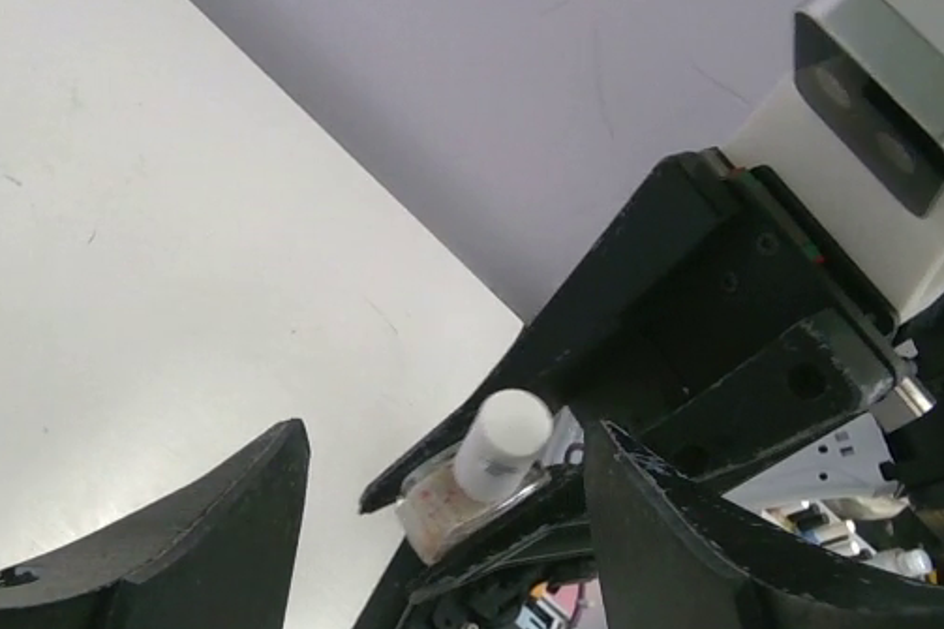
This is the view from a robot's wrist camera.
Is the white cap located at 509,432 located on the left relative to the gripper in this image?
No.
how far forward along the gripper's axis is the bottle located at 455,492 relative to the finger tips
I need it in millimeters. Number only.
6
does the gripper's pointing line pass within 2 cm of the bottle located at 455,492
No.
